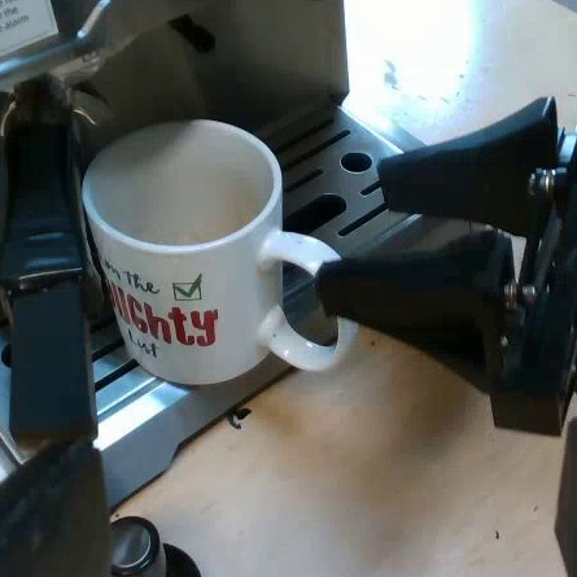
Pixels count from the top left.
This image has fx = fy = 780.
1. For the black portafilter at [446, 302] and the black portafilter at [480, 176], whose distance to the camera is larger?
the black portafilter at [480, 176]
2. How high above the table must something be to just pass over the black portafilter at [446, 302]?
~18.9cm
